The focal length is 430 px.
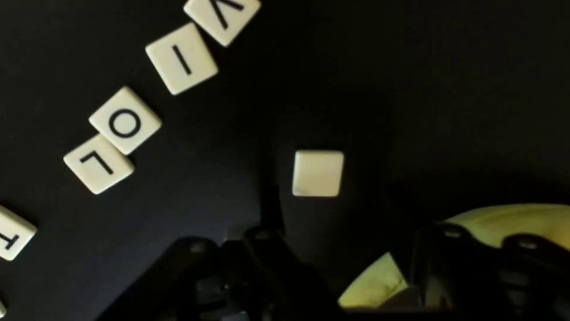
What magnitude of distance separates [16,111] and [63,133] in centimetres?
1.7

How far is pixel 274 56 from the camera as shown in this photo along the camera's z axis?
15.3 centimetres

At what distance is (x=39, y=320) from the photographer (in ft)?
0.62

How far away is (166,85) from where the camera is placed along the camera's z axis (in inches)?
5.95

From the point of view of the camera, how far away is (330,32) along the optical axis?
0.500 feet

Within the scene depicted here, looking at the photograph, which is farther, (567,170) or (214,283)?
(567,170)

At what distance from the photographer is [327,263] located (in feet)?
0.65

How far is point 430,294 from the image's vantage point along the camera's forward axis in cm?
12.4

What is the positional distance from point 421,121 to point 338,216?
0.170 ft

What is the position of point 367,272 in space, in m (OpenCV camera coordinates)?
(0.037, 0.050, 0.197)

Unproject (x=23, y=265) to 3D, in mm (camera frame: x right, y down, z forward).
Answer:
(-111, 45, 177)

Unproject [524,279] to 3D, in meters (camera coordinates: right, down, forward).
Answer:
(0.063, 0.032, 0.119)

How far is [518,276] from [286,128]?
88mm

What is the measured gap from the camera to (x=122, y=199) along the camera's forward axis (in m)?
0.17

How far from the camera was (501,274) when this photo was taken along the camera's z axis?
0.394ft

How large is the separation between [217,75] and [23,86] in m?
0.07

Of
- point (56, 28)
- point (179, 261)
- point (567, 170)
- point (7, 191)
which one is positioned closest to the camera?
point (179, 261)

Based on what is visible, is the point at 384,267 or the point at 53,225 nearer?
the point at 53,225

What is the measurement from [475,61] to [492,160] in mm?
45

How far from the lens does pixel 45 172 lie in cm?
16.0

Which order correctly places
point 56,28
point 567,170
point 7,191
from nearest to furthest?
point 56,28
point 7,191
point 567,170

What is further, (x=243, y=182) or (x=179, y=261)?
(x=243, y=182)

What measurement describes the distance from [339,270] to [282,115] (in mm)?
81
